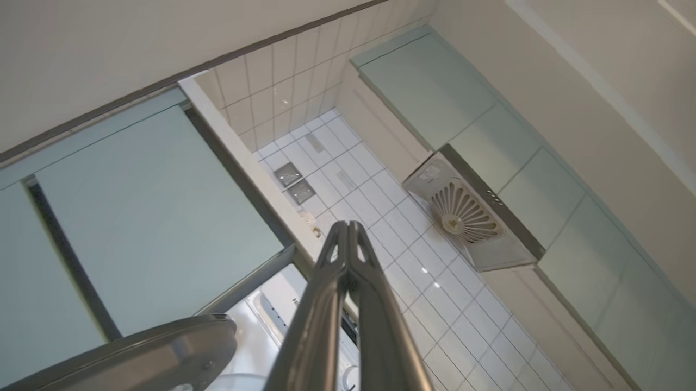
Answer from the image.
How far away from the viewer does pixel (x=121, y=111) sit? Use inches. 25.7in
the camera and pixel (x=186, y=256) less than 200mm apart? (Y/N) N
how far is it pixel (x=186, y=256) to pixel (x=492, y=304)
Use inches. 50.1in
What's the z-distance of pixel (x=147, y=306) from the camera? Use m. 0.516m
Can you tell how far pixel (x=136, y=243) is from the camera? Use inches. 21.7in
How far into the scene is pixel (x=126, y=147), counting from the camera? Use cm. 62.3cm
